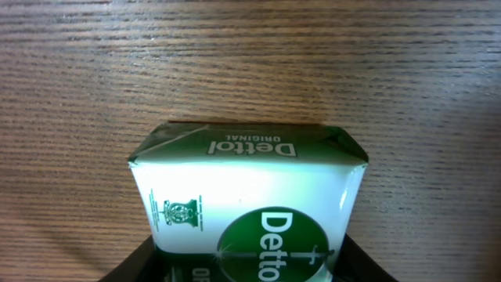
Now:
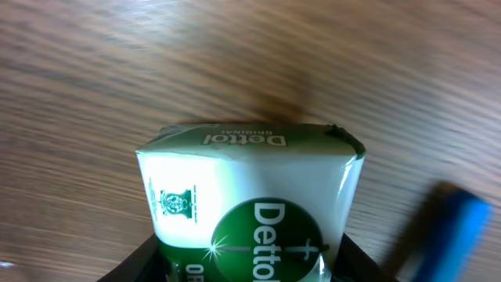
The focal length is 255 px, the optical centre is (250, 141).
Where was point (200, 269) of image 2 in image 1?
moved
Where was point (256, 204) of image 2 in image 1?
moved
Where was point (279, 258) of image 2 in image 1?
moved
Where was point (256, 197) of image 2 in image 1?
moved
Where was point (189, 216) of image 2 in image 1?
moved
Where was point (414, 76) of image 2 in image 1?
[55, 215]
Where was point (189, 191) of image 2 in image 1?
moved
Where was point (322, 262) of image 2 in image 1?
moved
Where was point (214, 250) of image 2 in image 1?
moved
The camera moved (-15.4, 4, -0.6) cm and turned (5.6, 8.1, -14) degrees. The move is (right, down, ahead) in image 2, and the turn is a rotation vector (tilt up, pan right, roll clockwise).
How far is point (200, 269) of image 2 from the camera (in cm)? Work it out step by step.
Match in image 1: it moved, so can't triangulate
Depth ≈ 6.7 cm
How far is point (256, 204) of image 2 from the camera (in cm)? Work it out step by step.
Match in image 1: it moved, so can't triangulate
Depth ≈ 6.2 cm
